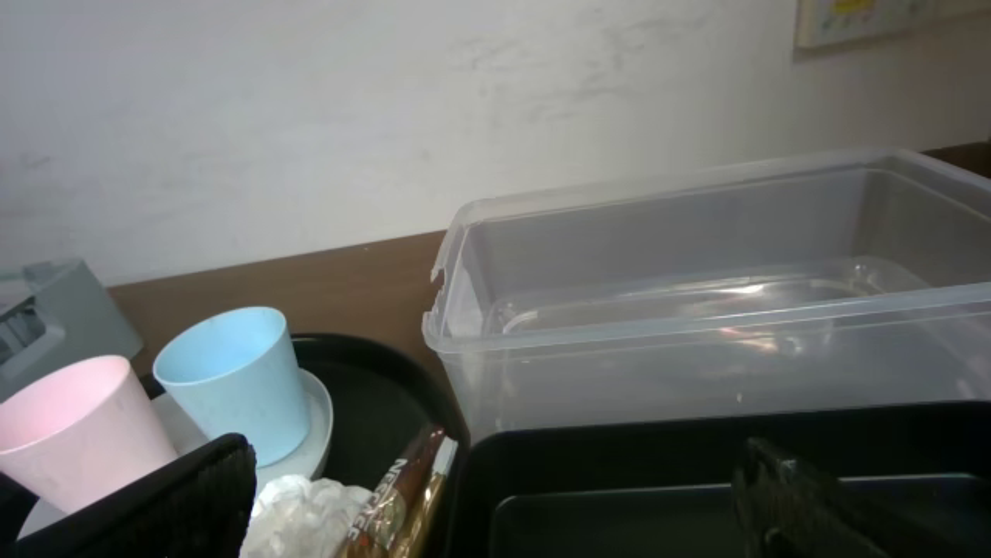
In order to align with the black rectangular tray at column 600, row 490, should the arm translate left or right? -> To bring the tool in line with the black rectangular tray at column 600, row 490, nudge it right.
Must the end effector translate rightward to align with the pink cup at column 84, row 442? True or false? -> False
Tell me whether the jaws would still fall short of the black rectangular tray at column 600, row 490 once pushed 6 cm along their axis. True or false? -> True
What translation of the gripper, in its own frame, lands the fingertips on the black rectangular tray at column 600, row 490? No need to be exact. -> In the gripper's own frame, the offset from the fingertips to the black rectangular tray at column 600, row 490 is 6 cm to the right, 15 cm down and 13 cm forward.
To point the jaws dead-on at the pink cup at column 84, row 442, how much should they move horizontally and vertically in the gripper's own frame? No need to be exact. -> The in-plane displacement from the gripper axis to the pink cup at column 84, row 442 amounts to 21 cm to the left and 12 cm down.
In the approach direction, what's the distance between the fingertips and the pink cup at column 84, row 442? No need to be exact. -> Measured along the approach axis, the fingertips are short of the pink cup at column 84, row 442 by 13 cm.
